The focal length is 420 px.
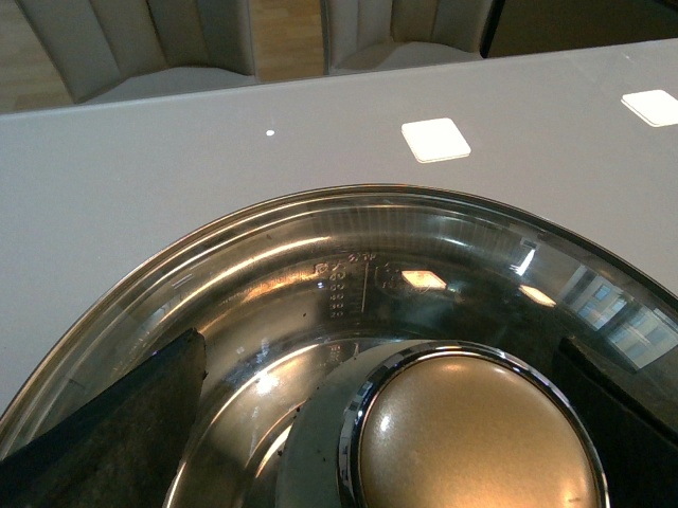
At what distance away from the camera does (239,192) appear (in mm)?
396

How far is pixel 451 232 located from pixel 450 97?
0.368 m

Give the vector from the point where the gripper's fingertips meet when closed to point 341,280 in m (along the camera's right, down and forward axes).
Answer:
(-0.007, -0.012, 0.091)

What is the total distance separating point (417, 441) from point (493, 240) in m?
0.127

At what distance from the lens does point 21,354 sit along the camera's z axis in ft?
0.970

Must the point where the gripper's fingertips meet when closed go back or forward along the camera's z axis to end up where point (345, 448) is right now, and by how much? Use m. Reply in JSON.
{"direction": "back", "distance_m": 0.033}

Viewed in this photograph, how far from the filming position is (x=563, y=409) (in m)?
0.075

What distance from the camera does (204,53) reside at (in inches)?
41.78

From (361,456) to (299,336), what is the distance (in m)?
0.136

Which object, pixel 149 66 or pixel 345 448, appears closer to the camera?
pixel 345 448

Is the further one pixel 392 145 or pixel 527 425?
pixel 392 145

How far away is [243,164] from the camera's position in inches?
16.53

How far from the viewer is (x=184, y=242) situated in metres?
0.164

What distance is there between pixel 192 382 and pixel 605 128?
52.3 centimetres

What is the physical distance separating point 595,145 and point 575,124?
0.129 feet

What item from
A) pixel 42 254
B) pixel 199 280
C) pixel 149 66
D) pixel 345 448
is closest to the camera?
pixel 345 448

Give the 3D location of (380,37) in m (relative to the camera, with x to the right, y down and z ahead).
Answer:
(0.113, -0.592, 1.118)

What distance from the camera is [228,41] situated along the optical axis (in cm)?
100.7

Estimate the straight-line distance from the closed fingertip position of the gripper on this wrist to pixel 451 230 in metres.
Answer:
0.096

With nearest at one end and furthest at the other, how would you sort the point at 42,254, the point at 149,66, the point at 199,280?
the point at 199,280
the point at 42,254
the point at 149,66

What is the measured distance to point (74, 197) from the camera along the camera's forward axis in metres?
0.391

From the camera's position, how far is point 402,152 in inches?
17.02

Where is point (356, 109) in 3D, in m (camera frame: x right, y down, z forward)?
(0.020, -0.170, 0.477)

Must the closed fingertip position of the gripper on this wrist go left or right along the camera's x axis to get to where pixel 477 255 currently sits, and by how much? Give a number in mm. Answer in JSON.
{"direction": "right", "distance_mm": 50}

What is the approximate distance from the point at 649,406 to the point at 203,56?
1201 millimetres

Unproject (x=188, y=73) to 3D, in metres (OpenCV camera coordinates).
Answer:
(-0.380, -0.472, 1.062)

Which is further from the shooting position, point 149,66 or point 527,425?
point 149,66
